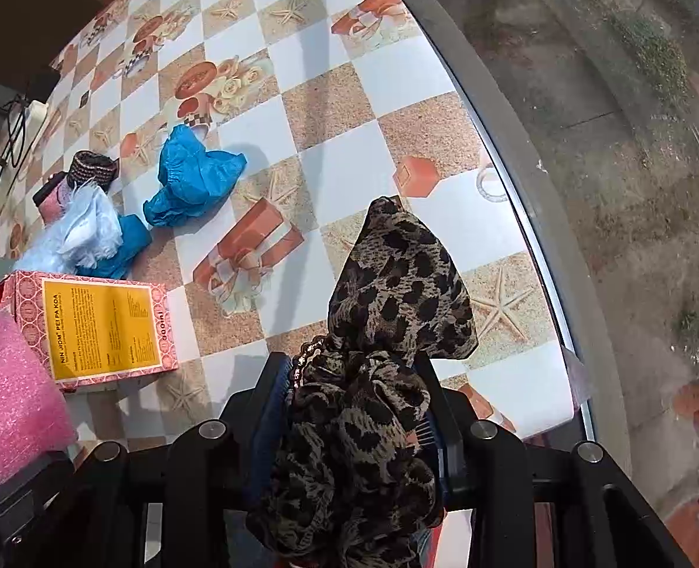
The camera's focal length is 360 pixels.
Estimate the distance between the camera and the leopard scarf near 379,365. 9.2 centimetres
Which would the camera see as farther away: the spot at pixel 340,22 or the spot at pixel 501,329? the spot at pixel 340,22
Using depth, how far is the leopard scarf near 379,365 from the spot at pixel 396,214? 4.4 centimetres
Which is closer: the spot at pixel 396,214, the spot at pixel 392,125? the spot at pixel 396,214
Can you tell how far the spot at pixel 215,116 is from the camera? 28.9 centimetres
Can you tell how far the spot at pixel 445,155 is from the camera? 23.2 centimetres
Measure the straight-line distance from the spot at pixel 215,116 to the spot at pixel 445,155. 20.7 centimetres
How distant is the spot at pixel 392,125 from the spot at pixel 422,171? 4.2 centimetres
